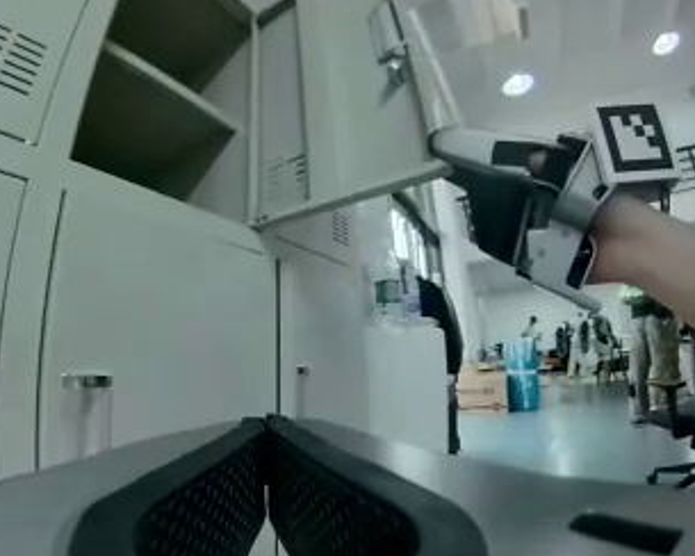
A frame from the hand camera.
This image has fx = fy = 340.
<question>How far away does point (119, 292) sit from the point where this was shot in centimeters?</question>
<answer>25.2cm</answer>
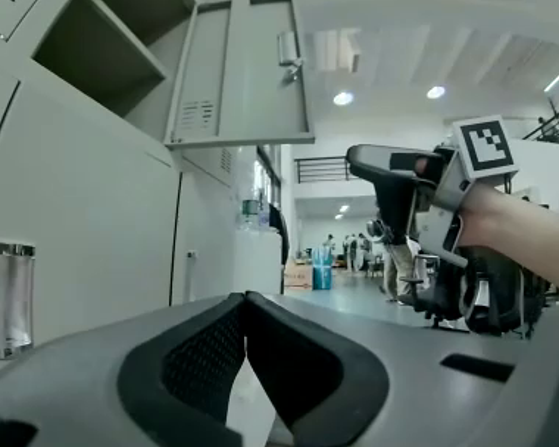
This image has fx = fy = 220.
<question>How far away does point (158, 234) sit from the point where this was shot in centimeters?</question>
<answer>32.3cm</answer>
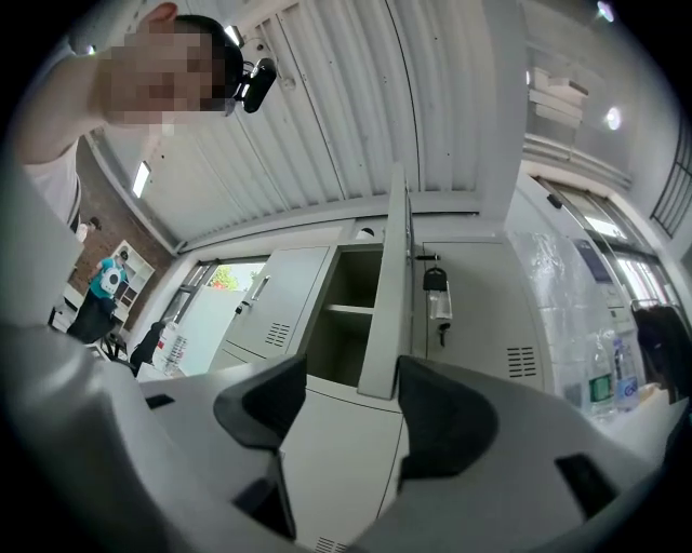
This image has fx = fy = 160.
<question>How far away does point (276, 154) sit from the point where this was shot in centimeters?</question>
<answer>129.7cm</answer>
